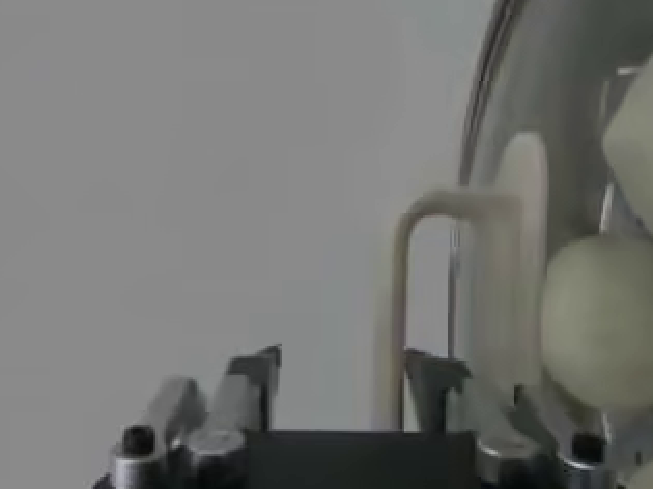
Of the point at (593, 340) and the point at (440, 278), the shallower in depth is the point at (593, 340).
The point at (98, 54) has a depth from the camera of forty-eight centimetres.
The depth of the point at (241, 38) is forty-nine centimetres.
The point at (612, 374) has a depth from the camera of twenty-five centimetres.
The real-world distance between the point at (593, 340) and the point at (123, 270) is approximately thirty-four centimetres.
